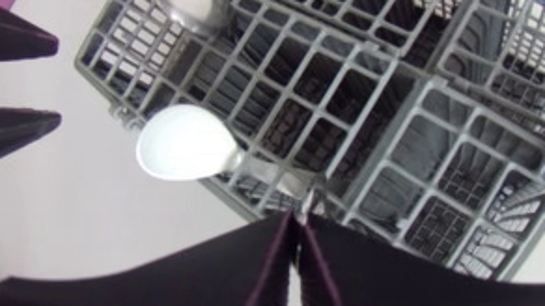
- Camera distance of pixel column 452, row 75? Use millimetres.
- Around 129 millimetres
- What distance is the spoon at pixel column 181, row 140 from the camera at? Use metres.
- Around 0.133 metres
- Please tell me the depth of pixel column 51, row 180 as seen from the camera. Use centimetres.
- Around 36.9 centimetres
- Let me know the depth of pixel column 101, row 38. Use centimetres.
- Around 19.9 centimetres
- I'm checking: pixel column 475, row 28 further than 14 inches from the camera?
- No
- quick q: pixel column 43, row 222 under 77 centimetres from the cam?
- Yes
